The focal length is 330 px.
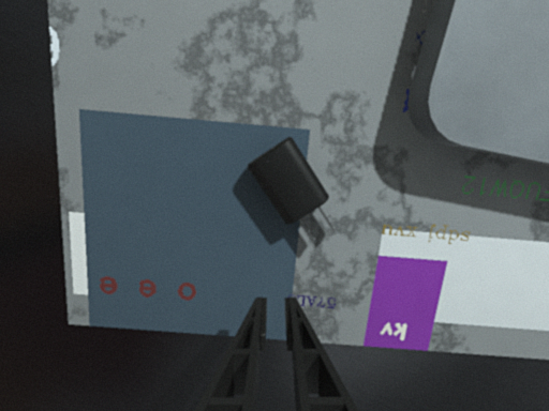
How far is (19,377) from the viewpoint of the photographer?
22.3 centimetres

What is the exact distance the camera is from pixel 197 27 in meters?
0.174

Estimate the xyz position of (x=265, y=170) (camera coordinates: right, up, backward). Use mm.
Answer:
(-5, 18, -175)

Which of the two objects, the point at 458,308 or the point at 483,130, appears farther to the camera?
the point at 458,308

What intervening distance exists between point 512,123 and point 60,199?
26.0cm

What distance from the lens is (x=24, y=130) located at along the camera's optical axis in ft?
0.610

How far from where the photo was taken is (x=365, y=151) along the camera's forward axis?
18.9cm

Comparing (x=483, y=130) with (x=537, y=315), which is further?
(x=537, y=315)

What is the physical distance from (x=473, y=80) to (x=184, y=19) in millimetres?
156

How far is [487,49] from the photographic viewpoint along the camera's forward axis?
17.4 cm

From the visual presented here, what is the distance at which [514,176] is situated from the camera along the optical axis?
0.632 feet

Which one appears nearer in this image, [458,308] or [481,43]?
[481,43]

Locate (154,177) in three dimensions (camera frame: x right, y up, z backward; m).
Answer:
(-0.069, 0.016, -0.192)

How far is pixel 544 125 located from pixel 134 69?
22.6 cm

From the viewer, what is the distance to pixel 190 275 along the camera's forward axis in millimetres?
206

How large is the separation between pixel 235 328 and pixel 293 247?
2.61 inches

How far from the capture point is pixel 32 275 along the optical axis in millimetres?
206
